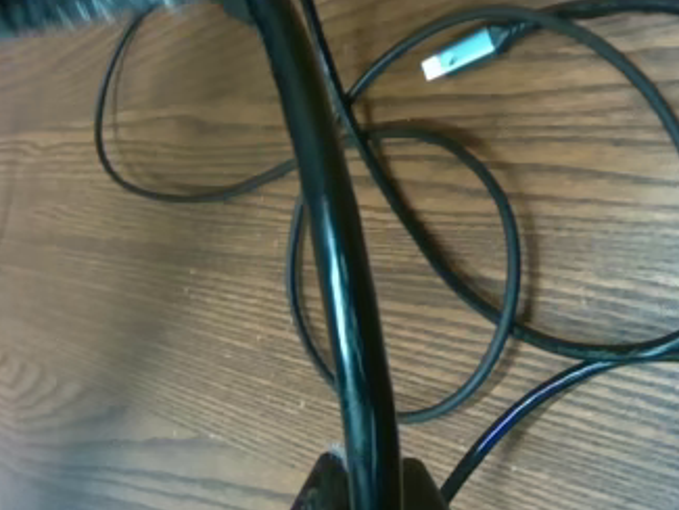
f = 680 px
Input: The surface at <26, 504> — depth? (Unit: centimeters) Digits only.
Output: 48.4
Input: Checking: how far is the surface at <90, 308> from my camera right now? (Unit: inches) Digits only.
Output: 16.7
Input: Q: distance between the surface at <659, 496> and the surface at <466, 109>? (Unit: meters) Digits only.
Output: 0.134
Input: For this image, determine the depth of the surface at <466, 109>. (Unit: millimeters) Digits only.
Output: 231
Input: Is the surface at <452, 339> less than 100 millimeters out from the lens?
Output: no
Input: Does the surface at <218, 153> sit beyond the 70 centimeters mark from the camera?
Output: no
